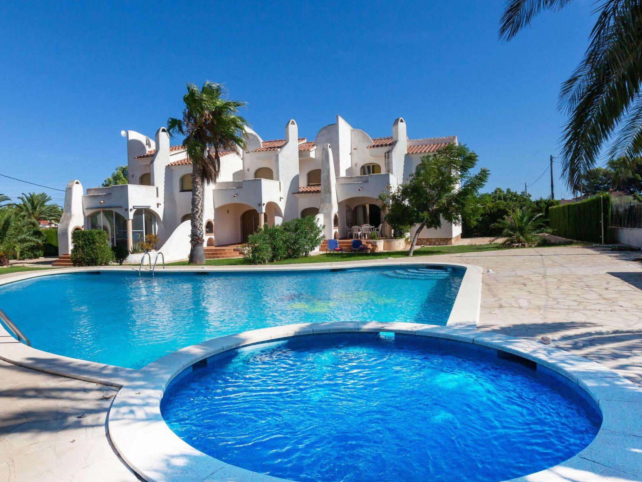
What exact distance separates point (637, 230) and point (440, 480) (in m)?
20.7

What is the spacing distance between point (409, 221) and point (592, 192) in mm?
61209

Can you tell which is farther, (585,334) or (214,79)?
(214,79)

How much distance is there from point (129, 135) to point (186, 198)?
7247 millimetres

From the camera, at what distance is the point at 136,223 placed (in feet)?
88.6

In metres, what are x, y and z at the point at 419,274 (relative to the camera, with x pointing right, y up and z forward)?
(3.58, -1.22, 15.28)

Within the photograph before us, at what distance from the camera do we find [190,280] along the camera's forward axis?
1627 cm

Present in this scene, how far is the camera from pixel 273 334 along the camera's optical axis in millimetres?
6967

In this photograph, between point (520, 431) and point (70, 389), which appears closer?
point (520, 431)

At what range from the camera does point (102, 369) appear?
17.5 feet

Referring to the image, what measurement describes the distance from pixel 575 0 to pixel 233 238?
2644 centimetres

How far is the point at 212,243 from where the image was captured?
27533 millimetres

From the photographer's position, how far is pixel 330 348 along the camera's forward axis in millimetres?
6879

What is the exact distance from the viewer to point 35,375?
17.5ft

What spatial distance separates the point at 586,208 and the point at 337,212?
47.4 ft

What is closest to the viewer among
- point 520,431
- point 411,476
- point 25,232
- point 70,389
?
point 411,476

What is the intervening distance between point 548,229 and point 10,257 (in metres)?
38.0

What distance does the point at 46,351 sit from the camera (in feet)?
25.7

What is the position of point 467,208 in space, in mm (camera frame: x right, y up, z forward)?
(6978, 1542, 20119)

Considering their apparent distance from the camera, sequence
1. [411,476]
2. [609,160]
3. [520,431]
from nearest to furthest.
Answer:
1. [411,476]
2. [520,431]
3. [609,160]

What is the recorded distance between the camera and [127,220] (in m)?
25.4

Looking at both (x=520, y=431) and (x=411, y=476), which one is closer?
(x=411, y=476)

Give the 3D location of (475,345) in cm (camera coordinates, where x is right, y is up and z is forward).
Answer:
(222, -150, 595)
